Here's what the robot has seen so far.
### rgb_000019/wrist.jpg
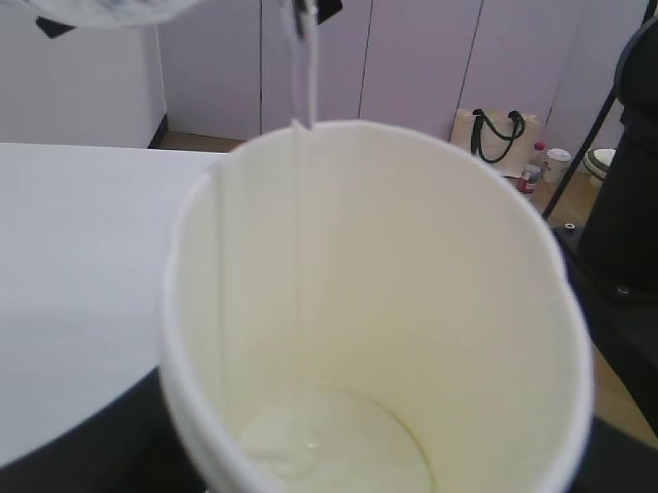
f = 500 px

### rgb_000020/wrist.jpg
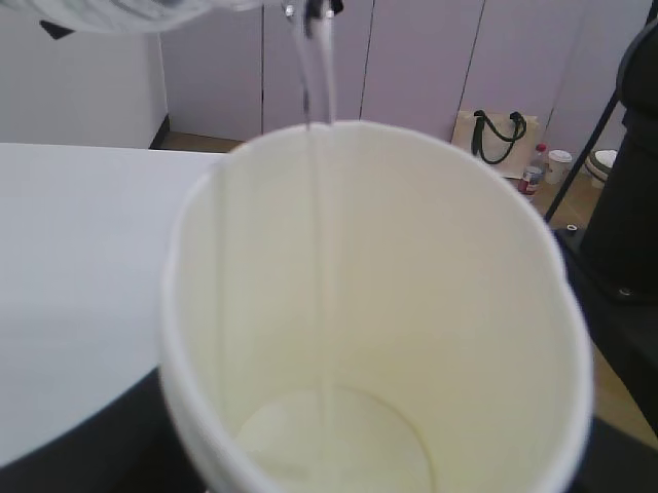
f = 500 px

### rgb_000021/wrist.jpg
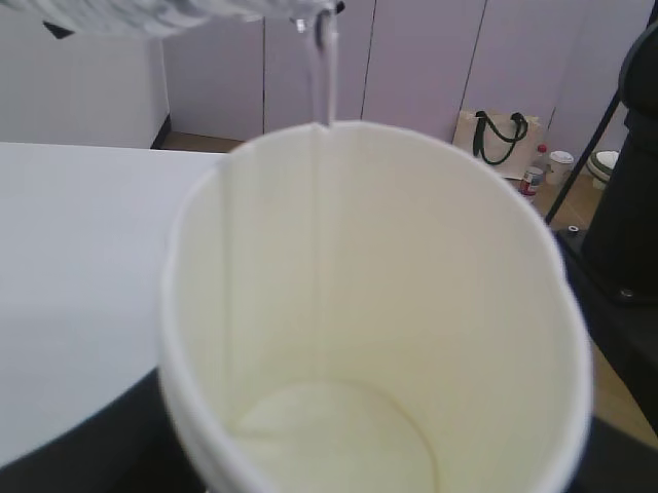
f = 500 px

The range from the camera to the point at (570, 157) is 7.3 feet.
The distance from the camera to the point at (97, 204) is 1.3 feet.
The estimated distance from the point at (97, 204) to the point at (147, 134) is 4.8 feet.
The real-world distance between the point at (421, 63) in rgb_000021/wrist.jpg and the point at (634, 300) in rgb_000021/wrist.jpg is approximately 6.0 feet.
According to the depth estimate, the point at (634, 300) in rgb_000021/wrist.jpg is 0.9 feet from the camera.
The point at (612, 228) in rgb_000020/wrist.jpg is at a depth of 1.0 feet.
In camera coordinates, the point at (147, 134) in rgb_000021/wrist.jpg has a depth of 5.8 feet.
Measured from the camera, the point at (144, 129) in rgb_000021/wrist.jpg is 5.7 feet away.
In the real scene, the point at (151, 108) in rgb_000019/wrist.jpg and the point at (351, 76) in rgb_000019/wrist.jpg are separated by 2.5 feet, point to point.
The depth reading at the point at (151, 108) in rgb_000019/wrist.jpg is 6.0 feet.
